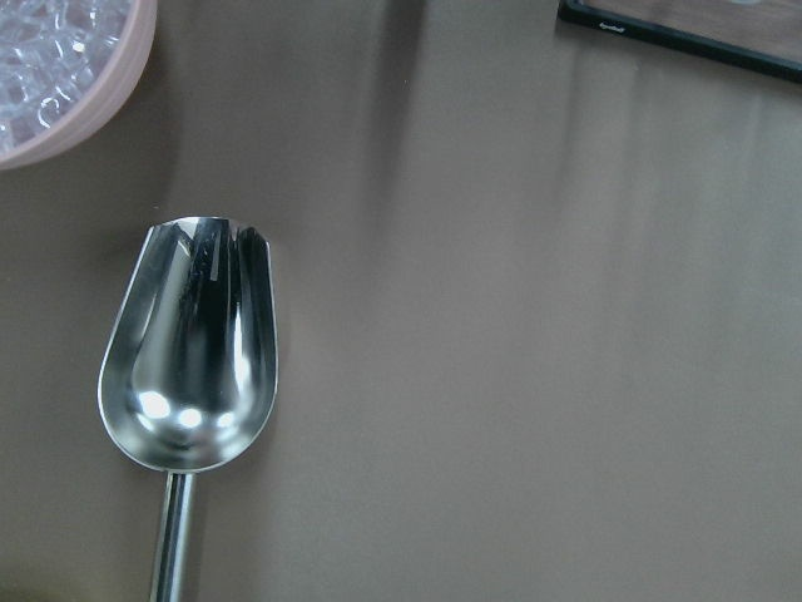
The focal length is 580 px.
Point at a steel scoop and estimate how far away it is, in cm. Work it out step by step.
Position in the image: (188, 373)
Edge pixels: (100, 380), (258, 433)
Span in pixels = sqrt((258 - 100)**2 + (433 - 380)**2) = 167 px
Real span ~ 9.2 cm
Distance from the camera = focal length * real span / span in pixels = 580 * 9.2 / 167 = 32.0 cm
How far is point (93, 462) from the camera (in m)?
0.359
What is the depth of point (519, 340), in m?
0.375
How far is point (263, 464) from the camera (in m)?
0.367
